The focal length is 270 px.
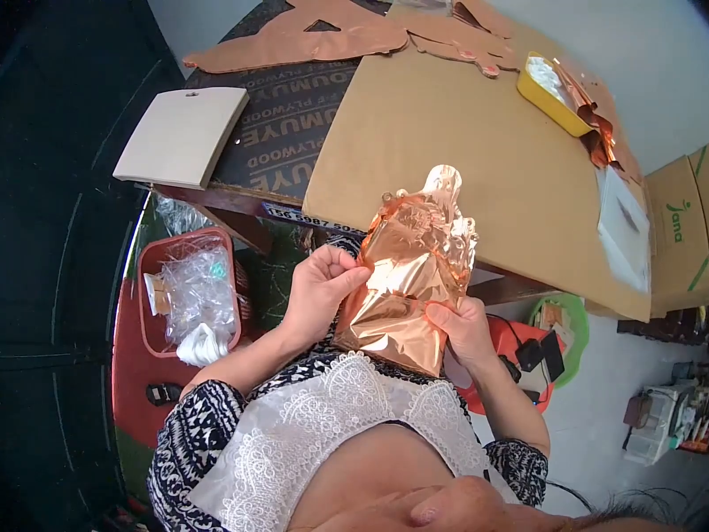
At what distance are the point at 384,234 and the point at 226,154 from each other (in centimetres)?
24.6

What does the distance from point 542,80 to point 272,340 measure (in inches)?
23.89

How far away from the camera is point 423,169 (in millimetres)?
338

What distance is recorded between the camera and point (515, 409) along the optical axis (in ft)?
0.953

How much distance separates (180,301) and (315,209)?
0.648m

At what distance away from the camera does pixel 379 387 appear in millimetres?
260

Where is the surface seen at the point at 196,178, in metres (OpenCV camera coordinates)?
(-0.202, -0.110, 0.291)

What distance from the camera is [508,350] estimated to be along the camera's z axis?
644mm

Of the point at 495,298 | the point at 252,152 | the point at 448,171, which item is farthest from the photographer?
the point at 495,298

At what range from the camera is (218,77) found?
34.4 centimetres

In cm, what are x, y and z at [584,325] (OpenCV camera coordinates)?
(118.8, 31.5, 100.6)

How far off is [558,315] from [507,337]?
0.733 metres

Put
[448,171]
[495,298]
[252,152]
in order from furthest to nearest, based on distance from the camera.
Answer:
1. [495,298]
2. [252,152]
3. [448,171]

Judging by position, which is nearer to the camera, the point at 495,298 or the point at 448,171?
the point at 448,171

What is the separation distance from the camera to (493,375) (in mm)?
299

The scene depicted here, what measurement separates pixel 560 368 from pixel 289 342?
0.865 m

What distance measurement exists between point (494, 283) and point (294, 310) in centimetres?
57.6

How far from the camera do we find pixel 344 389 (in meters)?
0.249

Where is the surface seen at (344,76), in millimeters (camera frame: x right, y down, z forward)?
(-19, -303, 358)

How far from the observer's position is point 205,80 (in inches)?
13.40

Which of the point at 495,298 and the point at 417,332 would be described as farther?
the point at 495,298

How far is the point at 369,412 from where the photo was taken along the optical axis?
0.764 ft
